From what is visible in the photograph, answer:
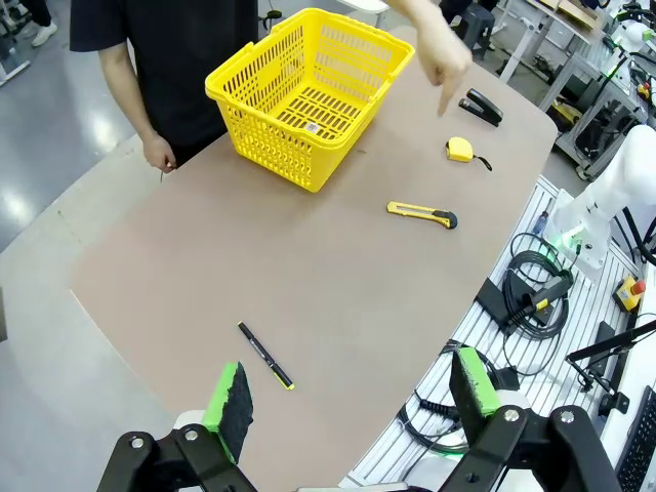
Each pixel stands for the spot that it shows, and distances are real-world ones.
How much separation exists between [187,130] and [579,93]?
2844 millimetres

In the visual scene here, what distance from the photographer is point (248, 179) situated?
69.8 centimetres

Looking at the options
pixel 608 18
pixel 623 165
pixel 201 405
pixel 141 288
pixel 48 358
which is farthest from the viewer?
pixel 608 18

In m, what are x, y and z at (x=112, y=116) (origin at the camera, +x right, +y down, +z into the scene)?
(-1.302, -0.799, 1.905)

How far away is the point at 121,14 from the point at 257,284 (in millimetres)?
585

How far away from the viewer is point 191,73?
2.249 feet

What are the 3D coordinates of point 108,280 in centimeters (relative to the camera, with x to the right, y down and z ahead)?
(-38.5, 5.8, 57.8)

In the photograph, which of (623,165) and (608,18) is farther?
(608,18)

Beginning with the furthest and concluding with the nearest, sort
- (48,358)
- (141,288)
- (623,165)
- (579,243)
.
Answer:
(48,358)
(579,243)
(623,165)
(141,288)

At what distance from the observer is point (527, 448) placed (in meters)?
0.083

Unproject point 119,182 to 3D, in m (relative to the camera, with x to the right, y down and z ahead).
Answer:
(-1.058, -0.330, 1.683)

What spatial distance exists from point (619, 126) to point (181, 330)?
2645mm

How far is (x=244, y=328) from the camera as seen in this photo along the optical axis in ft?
1.875

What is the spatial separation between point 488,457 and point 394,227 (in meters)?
0.633

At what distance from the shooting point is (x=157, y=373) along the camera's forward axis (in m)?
0.526

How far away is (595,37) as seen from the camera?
1364 millimetres

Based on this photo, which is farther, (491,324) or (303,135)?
(491,324)

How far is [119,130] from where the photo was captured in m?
1.860

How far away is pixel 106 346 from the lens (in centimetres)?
132.2

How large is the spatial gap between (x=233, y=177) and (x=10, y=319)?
59.80 inches

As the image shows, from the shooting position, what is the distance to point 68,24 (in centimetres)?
234.9

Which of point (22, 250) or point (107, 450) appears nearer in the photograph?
point (107, 450)

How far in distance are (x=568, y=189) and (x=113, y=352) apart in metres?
2.673
